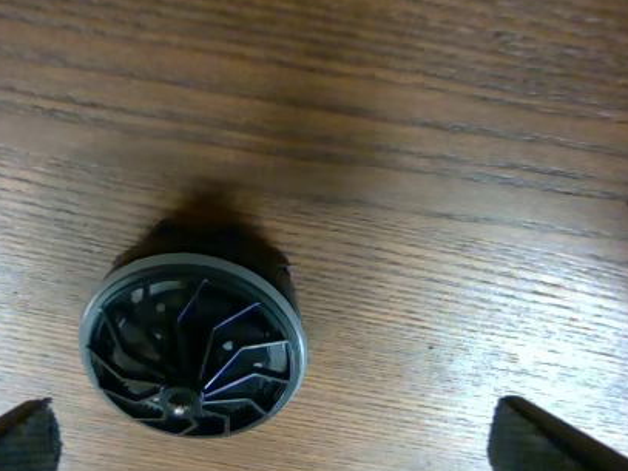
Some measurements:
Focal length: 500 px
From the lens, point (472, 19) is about 10.7 centimetres away.
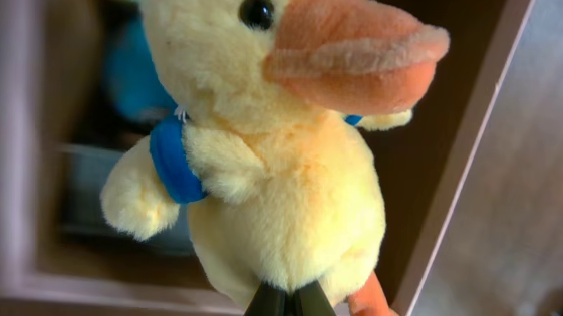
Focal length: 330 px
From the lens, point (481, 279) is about 30.0 centimetres away.
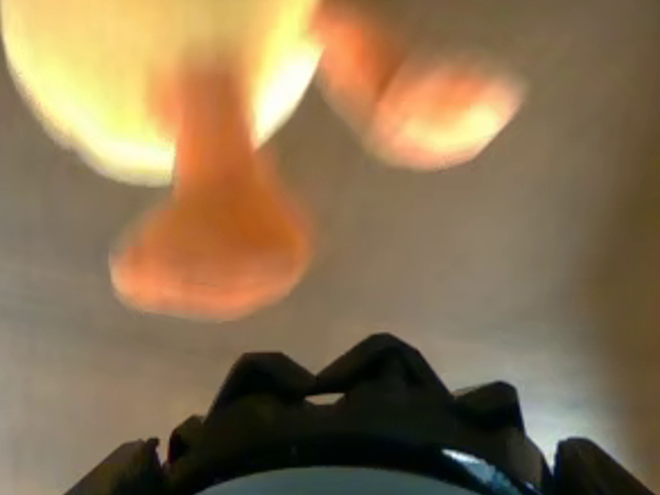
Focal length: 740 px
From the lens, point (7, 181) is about 21.4 centimetres away.
